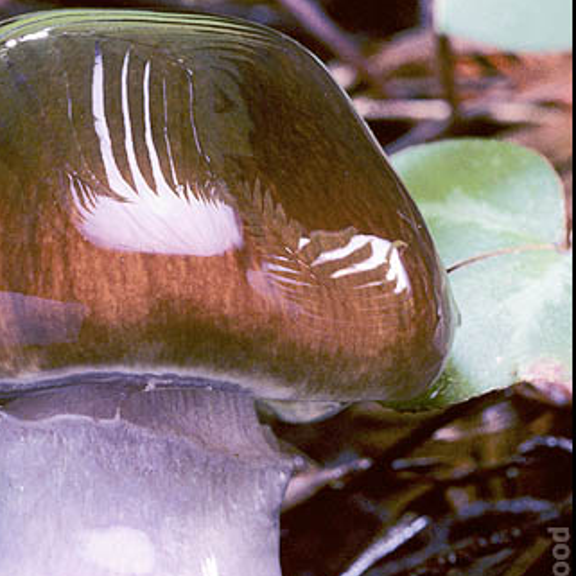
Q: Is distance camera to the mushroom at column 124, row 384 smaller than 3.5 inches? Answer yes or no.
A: No
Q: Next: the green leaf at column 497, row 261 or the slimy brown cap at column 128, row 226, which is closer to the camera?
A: The slimy brown cap
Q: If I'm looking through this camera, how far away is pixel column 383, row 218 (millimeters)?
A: Roughly 151 millimeters
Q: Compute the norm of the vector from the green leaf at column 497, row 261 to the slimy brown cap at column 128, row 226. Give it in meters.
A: Roughly 0.052 meters
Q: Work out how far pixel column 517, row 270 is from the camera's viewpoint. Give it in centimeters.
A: Roughly 17.3 centimeters
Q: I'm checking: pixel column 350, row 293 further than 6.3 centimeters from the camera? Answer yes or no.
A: Yes
